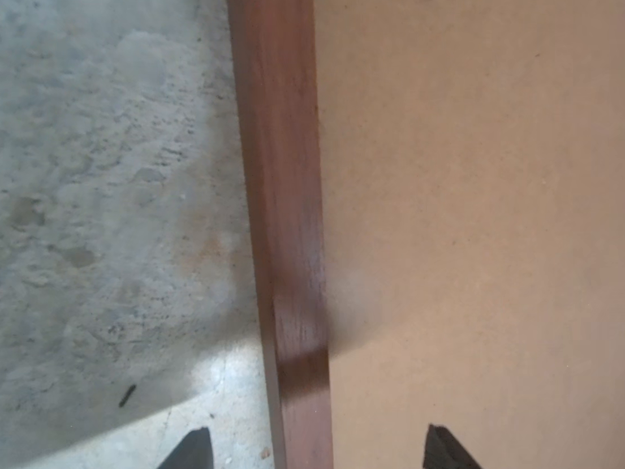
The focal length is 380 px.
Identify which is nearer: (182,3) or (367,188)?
(182,3)

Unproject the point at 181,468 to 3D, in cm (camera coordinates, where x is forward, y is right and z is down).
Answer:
(7.8, -2.6, 4.4)

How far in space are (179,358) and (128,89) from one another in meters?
0.064

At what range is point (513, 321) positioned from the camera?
0.481 ft

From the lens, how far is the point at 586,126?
0.132 m

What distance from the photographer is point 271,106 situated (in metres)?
0.084

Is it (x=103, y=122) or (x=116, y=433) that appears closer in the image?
(x=103, y=122)

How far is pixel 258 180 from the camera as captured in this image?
90 mm

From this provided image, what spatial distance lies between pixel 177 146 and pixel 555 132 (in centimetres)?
12.1

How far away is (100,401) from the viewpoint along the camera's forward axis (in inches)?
3.91

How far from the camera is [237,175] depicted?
96 mm

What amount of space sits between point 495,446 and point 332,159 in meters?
0.146

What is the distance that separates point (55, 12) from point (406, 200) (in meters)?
0.092

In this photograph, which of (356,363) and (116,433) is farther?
(356,363)

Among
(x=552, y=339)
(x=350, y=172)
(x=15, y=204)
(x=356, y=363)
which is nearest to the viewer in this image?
(x=15, y=204)

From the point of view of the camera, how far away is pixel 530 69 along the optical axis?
0.375 feet

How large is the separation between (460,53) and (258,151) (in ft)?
0.206

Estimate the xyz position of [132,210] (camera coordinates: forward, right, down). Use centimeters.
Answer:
(8.9, -4.2, -0.5)

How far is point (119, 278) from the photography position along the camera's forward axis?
93mm

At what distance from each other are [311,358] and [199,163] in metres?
0.058

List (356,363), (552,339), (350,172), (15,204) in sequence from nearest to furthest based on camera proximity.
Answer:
(15,204), (350,172), (356,363), (552,339)

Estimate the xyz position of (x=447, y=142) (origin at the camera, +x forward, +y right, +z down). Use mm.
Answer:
(110, 40, -25)

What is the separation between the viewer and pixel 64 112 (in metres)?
0.080
